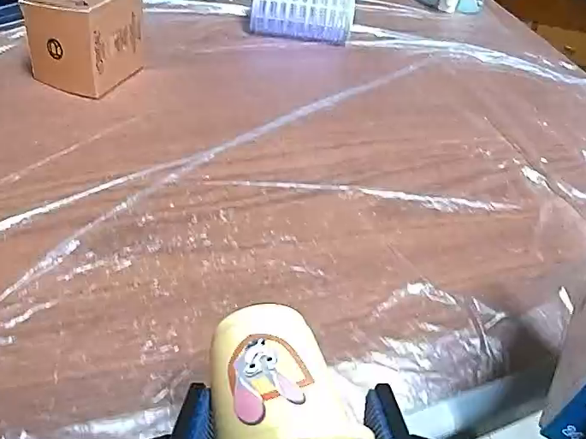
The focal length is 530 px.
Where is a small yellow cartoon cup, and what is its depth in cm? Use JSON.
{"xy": [276, 404], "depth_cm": 9.9}
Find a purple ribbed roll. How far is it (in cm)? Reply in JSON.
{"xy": [302, 14], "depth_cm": 33.3}
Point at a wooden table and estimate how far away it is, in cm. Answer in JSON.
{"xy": [139, 233], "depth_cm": 22.0}
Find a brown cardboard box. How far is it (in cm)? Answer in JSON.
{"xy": [84, 36], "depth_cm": 24.7}
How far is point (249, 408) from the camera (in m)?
0.10
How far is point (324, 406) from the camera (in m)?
0.10
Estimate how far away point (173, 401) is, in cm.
17.5
